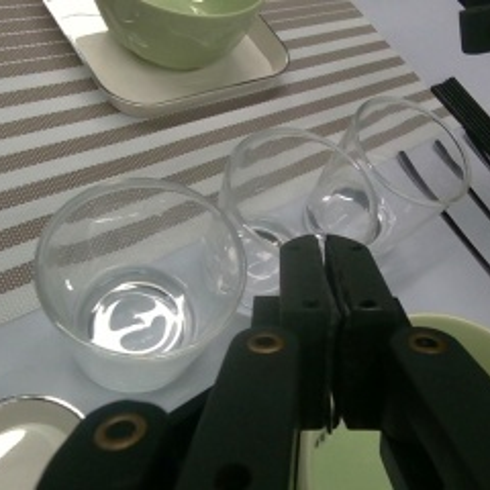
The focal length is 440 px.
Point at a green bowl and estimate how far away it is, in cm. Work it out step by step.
Pixel: (180, 33)
Endpoints: (111, 34), (246, 34)
Apparent span = 246 - 111 = 135 px
Actual span: about 8.9 cm
Distance = focal length * actual span / apparent span = 440 * 8.9 / 135 = 29.0 cm
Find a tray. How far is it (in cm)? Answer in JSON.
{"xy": [150, 90], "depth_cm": 30.5}
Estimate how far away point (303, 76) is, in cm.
36.9
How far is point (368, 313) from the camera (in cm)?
7.8
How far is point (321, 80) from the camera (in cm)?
37.5
